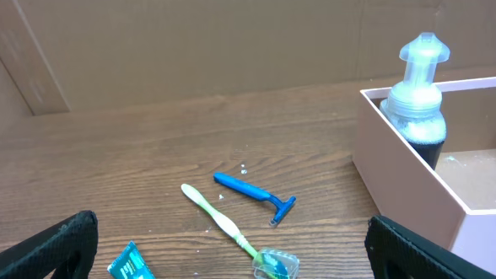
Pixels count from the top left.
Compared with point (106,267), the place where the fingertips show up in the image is higher.
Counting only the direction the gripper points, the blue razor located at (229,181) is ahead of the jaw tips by 21.3 centimetres.
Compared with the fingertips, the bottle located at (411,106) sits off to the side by 15.7 centimetres right.
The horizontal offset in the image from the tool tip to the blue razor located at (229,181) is 0.8 centimetres left.
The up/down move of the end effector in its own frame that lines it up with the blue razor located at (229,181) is 14.3 centimetres down.
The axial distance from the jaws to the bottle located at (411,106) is 15.5 centimetres.
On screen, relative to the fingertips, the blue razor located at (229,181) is higher.
